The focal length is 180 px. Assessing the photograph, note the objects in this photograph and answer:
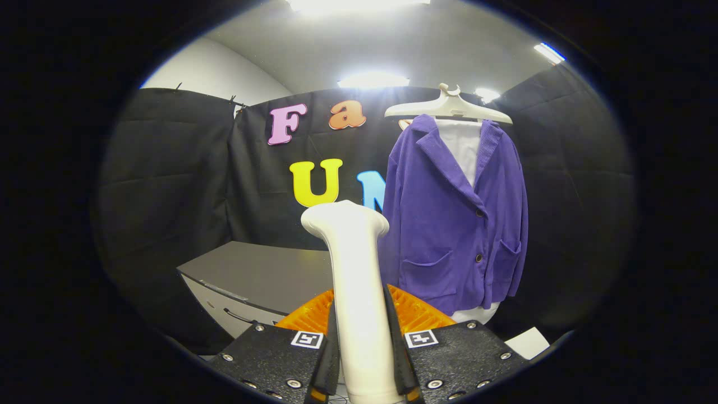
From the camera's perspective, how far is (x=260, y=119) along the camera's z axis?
951 mm

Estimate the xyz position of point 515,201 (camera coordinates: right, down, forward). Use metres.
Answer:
(0.381, -0.022, 0.347)

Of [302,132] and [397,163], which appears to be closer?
[397,163]

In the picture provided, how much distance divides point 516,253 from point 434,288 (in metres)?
0.234

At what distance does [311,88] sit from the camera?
2.405m

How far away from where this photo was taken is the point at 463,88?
2.112 m

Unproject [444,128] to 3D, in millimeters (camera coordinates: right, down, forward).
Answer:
(197, -227, 380)

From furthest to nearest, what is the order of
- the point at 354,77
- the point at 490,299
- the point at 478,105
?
the point at 354,77
the point at 478,105
the point at 490,299

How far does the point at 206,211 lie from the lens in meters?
0.788

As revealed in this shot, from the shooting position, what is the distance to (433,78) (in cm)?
201.4

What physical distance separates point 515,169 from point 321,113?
41.95 inches

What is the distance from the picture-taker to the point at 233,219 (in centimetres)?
96.0

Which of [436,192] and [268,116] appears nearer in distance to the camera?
[436,192]

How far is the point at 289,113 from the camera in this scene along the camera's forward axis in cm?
96.0

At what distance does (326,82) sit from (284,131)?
2.269 meters

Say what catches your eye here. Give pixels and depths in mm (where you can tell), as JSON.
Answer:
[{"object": "white hanger", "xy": [449, 106]}, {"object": "jacket", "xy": [454, 219], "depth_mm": 381}, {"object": "black cloth wall", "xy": [168, 168]}, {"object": "steamer", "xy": [356, 292], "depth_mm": 108}, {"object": "white shirt", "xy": [463, 143], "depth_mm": 380}, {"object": "grey cabinet", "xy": [258, 275], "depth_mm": 370}]

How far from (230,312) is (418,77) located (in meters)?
3.400

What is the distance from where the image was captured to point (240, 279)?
0.333m
